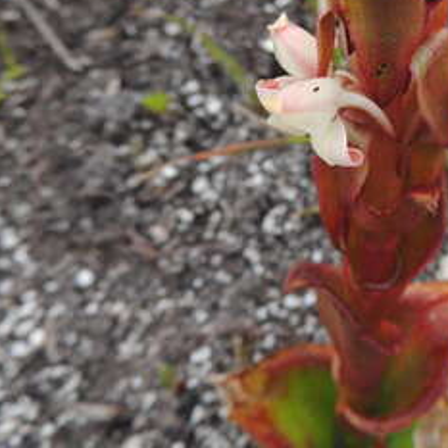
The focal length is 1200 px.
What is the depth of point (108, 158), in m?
0.276
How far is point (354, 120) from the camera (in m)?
0.160
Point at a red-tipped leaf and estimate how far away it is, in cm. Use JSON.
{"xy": [383, 22], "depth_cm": 15.0}
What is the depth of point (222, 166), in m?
0.278
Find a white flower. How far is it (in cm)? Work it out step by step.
Position in the image: (312, 99)
Edges: (270, 25), (356, 166)
Size in the image = sqrt((356 - 270)^2 + (166 - 25)^2) = 165 px
Actual size ≈ 2.2 cm
Distance from the camera = focal length * actual size / size in the image = 1200 * 2.2 / 165 = 16.0 cm
